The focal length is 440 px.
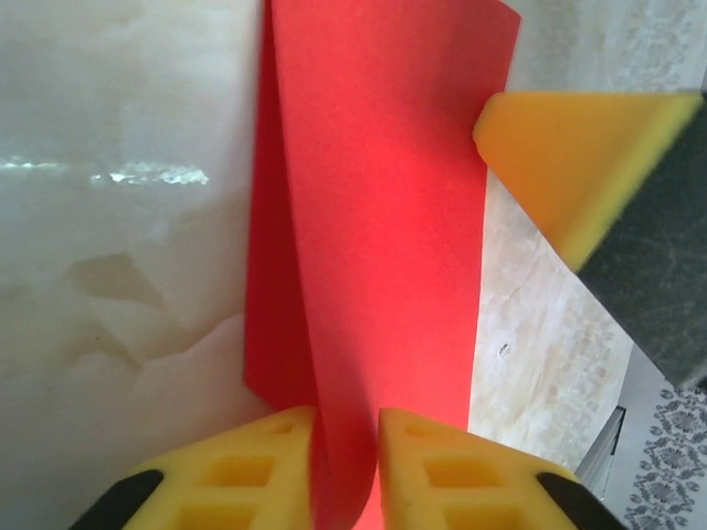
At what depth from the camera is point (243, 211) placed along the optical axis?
0.082 meters

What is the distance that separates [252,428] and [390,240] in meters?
0.060

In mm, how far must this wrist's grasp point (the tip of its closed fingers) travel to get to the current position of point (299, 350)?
20

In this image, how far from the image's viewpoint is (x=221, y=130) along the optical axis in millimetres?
74

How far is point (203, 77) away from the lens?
0.229 ft

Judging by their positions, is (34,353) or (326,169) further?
(326,169)

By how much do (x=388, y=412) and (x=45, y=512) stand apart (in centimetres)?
5.9

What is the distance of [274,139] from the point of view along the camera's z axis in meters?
0.082

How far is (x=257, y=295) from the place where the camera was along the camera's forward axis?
88 mm

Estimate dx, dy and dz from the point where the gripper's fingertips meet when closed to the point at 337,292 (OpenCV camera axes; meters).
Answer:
(-0.003, -0.029, 0.009)

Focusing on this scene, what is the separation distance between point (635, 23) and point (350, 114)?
0.770 ft

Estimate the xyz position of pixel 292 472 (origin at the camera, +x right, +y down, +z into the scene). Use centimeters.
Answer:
(-0.8, 3.0, 6.4)

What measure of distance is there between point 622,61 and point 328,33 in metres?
0.226

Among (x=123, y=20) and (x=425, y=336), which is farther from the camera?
(x=425, y=336)

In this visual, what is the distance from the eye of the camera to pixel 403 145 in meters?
0.112

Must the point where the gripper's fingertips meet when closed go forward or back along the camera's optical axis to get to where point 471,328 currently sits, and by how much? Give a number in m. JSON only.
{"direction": "forward", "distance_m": 0.071}

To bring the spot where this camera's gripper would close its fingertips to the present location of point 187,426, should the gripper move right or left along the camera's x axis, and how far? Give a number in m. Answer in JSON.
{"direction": "left", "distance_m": 0.032}

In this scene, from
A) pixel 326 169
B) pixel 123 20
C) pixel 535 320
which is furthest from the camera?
pixel 535 320

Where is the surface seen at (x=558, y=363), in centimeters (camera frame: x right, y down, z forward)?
(13.9, 6.2, 28.3)

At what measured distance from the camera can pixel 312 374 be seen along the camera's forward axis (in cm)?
9.6

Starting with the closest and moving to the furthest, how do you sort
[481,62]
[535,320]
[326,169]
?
[326,169] < [481,62] < [535,320]

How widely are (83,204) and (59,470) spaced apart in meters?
0.042

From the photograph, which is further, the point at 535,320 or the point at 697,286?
the point at 535,320

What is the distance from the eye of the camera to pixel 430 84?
0.374 ft

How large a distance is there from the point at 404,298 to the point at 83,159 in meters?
0.088

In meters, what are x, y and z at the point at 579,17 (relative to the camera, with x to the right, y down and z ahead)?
(0.096, -0.104, 0.178)

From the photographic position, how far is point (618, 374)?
50.8 cm
